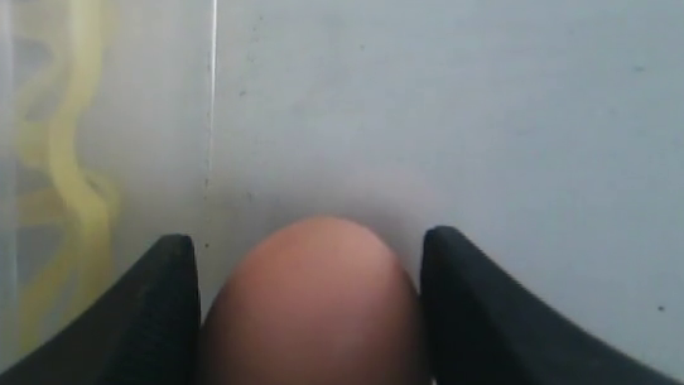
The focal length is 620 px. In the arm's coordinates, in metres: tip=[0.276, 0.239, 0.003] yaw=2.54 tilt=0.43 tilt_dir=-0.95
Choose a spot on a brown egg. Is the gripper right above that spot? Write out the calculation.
Brown egg: at (313, 333)
Where the gripper would land: (310, 277)
Offset right in the image: about 0.009 m
Offset up in the image: about 0.003 m
Image right, in the arm's axes = (cos(yaw), sin(yaw)) = (cos(2.54), sin(2.54)) = (-0.824, 0.566)
Image up, in the arm's axes = (-sin(yaw), cos(yaw)) = (-0.566, -0.824)
Move = offset right * image right + offset up * image up = 0.009 * (-0.824, 0.566) + 0.003 * (-0.566, -0.824) = (-0.009, 0.003) m
Target = tip + move = (0.276, 0.239) + (-0.009, 0.003) = (0.267, 0.242) m
Distance to move = sqrt((-0.009)^2 + 0.003^2) = 0.009 m
Lined up (within 0.02 m)? 0.009 < 0.02, so yes
